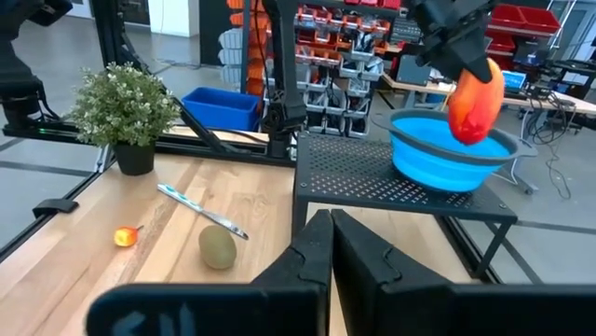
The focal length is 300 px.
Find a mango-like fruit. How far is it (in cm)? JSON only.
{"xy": [475, 103], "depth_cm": 41.1}
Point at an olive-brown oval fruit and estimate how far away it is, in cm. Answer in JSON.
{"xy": [216, 241], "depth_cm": 43.9}
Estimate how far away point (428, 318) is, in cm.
4.0
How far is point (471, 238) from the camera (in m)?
0.550
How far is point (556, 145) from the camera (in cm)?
373.5
